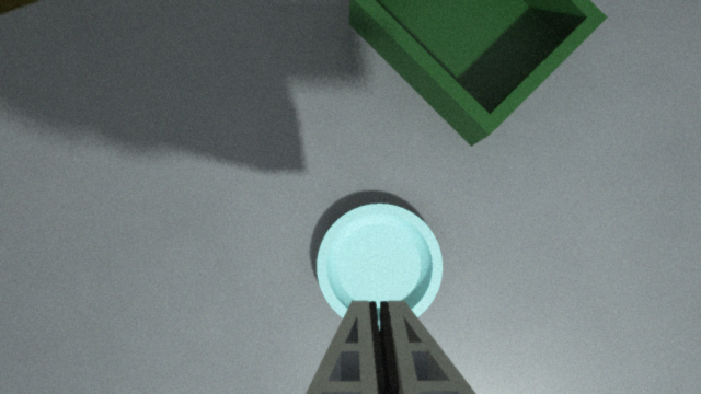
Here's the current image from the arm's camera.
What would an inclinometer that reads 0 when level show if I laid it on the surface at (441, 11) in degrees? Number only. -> 0
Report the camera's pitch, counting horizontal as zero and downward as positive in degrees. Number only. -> 87
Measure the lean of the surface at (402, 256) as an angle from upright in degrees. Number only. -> 90
